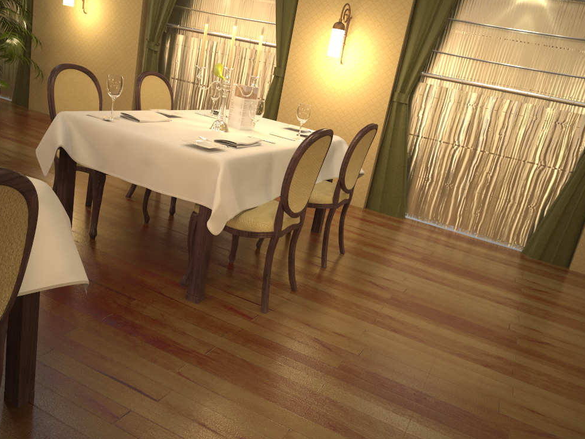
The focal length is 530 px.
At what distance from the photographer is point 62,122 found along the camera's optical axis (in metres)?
2.70

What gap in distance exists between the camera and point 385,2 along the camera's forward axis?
4.67 metres

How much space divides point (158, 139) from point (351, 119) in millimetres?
2804

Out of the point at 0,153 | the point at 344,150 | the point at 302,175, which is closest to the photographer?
the point at 302,175

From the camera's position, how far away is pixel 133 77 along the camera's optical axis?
235 inches

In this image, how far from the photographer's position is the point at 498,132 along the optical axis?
4.67 metres

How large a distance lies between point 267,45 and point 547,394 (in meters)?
4.17

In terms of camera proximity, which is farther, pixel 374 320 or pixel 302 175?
pixel 374 320

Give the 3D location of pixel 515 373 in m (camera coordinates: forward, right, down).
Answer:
(2.59, 1.09, 0.75)

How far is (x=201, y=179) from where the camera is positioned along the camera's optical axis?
2.46 meters

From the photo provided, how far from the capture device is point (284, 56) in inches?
204

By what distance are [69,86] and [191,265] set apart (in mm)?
1511

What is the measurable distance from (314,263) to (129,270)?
3.94ft

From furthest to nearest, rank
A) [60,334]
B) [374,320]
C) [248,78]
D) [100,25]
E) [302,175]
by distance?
[100,25] → [248,78] → [374,320] → [302,175] → [60,334]

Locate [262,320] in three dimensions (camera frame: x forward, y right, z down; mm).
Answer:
(2596, -148, 499)

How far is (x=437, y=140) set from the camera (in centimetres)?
490

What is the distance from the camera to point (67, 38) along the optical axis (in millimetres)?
6250

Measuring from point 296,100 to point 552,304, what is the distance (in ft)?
9.64

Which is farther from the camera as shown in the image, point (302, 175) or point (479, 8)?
point (479, 8)

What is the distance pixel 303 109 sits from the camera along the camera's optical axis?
10.8 ft

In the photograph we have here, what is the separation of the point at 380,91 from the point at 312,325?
9.39ft

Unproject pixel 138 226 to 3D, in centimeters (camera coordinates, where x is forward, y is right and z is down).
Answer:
(350, -102, 5)

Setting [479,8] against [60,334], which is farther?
[479,8]
